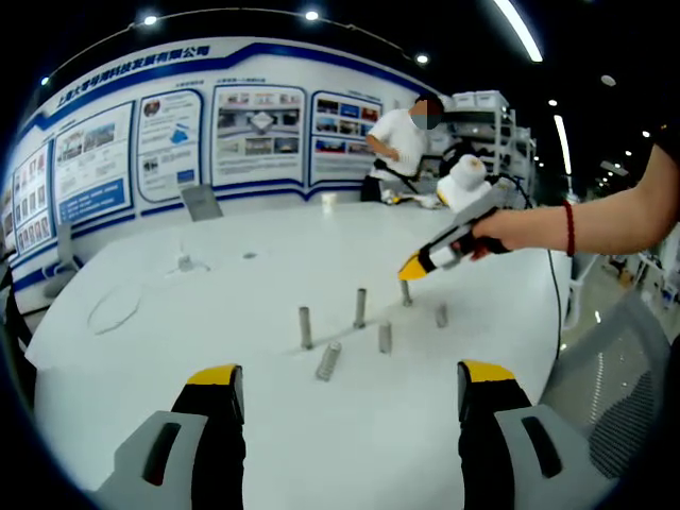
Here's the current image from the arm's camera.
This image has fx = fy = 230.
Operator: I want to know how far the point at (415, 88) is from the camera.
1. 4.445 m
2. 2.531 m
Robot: 2. 2.531 m
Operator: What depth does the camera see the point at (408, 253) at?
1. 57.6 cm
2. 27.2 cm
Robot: 1. 57.6 cm
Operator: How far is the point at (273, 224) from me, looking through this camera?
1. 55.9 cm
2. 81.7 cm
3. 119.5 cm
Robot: 2. 81.7 cm
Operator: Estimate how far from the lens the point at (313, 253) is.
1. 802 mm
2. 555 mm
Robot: 2. 555 mm
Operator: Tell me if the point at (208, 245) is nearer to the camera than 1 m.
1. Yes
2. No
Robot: 1. Yes
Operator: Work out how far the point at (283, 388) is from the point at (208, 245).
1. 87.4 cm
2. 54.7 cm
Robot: 2. 54.7 cm
